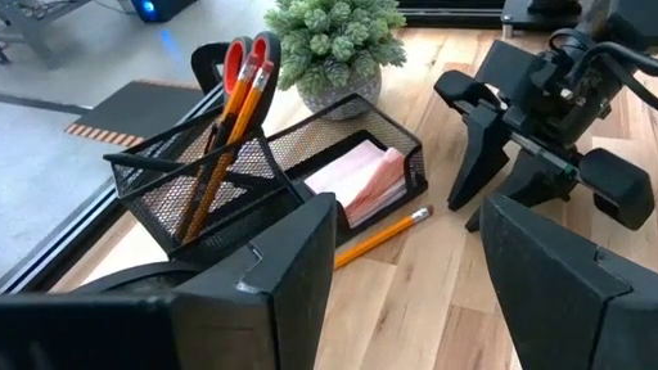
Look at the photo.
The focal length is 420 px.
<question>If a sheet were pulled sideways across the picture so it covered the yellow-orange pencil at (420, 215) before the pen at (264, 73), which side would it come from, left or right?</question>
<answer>right</answer>
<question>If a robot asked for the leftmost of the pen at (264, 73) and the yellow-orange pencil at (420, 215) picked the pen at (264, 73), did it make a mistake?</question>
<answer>no</answer>
